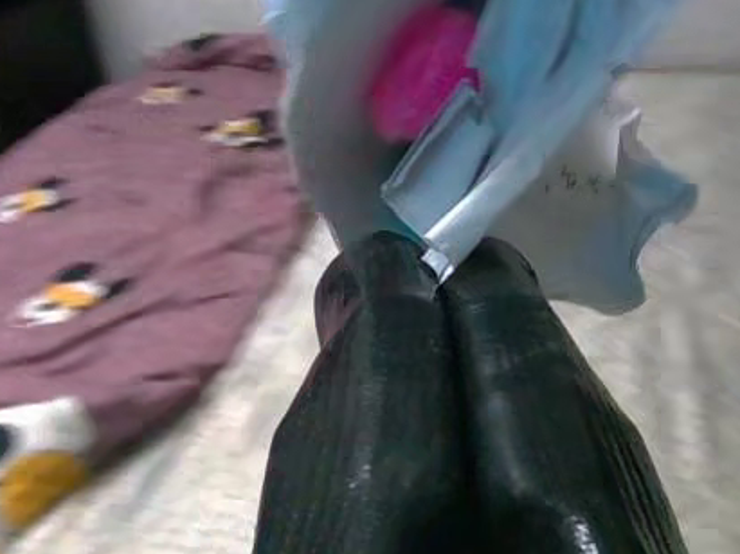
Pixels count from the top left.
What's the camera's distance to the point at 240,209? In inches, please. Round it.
The depth is 40 in.
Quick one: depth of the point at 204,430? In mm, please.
Its depth is about 682 mm.
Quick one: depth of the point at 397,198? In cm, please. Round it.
Roughly 10 cm from the viewpoint.
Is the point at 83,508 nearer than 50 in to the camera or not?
Yes
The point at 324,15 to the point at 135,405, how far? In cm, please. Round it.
Estimated: 62 cm.
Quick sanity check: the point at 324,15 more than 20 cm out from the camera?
No
